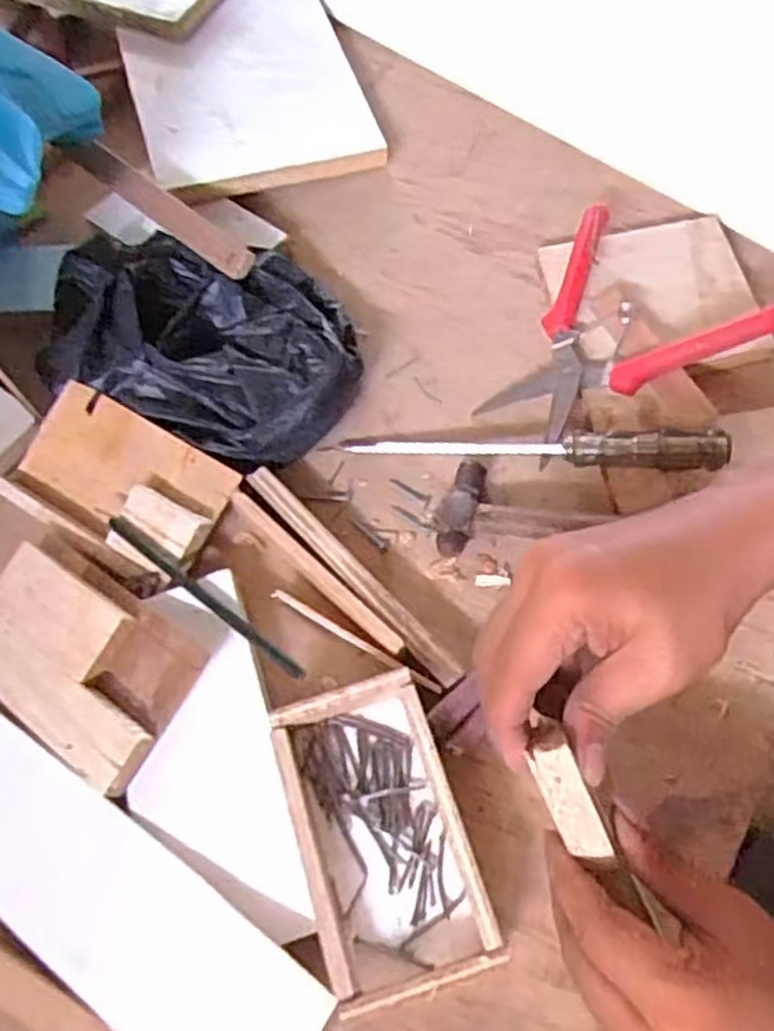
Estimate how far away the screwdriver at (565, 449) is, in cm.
48.8
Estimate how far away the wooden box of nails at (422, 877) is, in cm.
40.0
